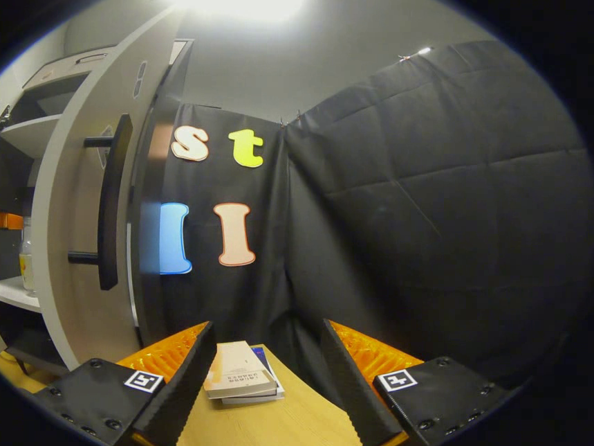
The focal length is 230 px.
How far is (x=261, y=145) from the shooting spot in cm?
116.2

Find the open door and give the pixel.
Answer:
[67, 218]

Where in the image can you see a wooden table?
[281,434]

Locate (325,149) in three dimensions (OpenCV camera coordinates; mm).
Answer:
(140, -388, 968)

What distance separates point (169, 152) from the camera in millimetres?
798

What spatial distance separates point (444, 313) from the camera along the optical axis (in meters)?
0.514

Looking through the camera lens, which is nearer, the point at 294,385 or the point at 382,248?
the point at 294,385

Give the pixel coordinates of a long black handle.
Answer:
[108,206]

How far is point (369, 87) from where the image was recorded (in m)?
0.757

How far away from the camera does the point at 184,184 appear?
32.83 inches

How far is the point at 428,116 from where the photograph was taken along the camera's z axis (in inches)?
22.24

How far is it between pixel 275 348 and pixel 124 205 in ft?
3.349

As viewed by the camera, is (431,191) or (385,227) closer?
(431,191)

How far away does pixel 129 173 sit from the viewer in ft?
0.898

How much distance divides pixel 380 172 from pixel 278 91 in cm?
114.6

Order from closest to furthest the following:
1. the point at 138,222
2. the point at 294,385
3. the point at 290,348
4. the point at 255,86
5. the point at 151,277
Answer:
the point at 138,222, the point at 151,277, the point at 294,385, the point at 290,348, the point at 255,86

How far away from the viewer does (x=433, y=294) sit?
557 millimetres

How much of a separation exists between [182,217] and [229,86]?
1.116 metres

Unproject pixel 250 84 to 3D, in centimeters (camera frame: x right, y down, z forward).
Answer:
(-28.5, -112.3, 124.2)

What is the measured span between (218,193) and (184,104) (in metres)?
0.615
